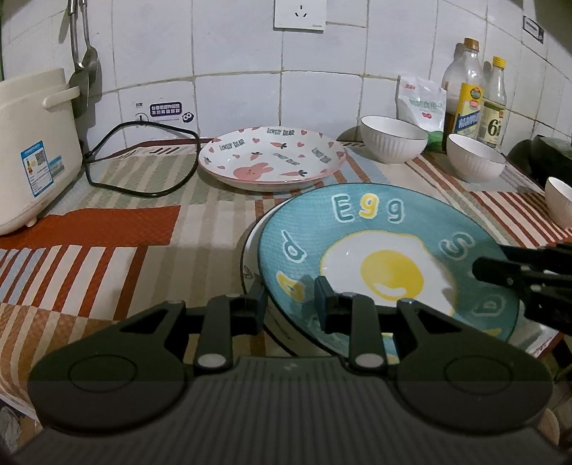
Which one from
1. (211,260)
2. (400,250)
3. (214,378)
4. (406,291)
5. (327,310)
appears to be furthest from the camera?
(211,260)

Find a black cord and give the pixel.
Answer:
(142, 156)

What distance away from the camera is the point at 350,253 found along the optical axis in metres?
0.21

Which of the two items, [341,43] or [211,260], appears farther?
[341,43]

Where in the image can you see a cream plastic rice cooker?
(30,149)

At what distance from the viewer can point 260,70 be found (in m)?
0.39

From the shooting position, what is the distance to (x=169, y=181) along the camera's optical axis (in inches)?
13.38

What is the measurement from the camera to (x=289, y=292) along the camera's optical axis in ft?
0.53

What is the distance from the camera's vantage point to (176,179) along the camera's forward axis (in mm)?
345

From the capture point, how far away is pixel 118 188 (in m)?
0.31

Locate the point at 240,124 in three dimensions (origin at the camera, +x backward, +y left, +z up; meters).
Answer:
(-0.449, 0.082, 0.193)

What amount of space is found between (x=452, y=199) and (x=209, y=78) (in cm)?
42.7

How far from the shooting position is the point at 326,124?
46.8cm

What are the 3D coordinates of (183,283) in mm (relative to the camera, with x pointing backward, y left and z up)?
(-212, 86, -44)

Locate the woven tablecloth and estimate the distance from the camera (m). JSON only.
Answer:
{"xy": [106, 232], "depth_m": 0.255}

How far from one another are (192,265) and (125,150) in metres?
0.35

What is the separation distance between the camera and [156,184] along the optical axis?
331 mm

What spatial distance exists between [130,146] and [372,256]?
47.1 centimetres

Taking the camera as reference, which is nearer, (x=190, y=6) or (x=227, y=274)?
(x=227, y=274)

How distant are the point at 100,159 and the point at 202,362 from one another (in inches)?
20.70
